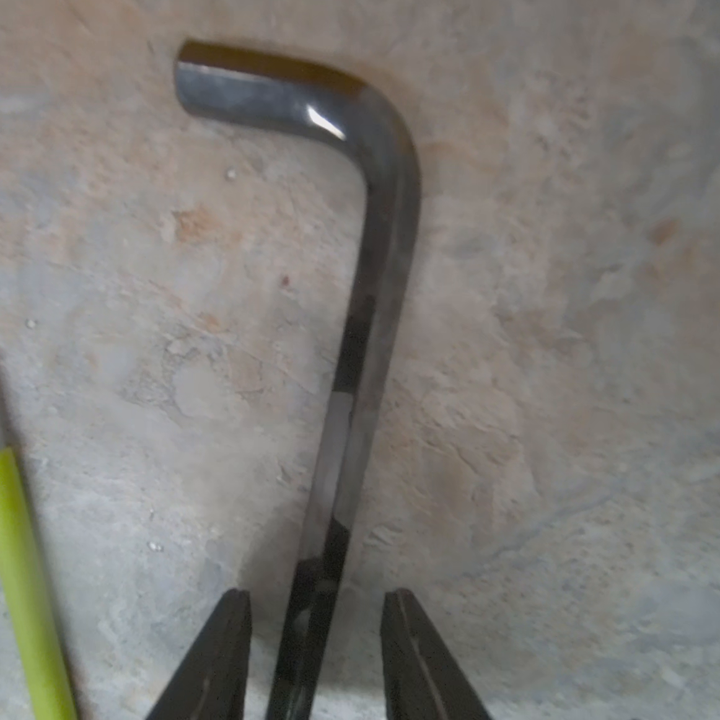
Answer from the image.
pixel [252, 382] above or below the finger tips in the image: above
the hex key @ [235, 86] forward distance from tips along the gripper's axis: 3cm
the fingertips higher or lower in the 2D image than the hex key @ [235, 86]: lower
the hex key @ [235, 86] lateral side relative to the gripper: left
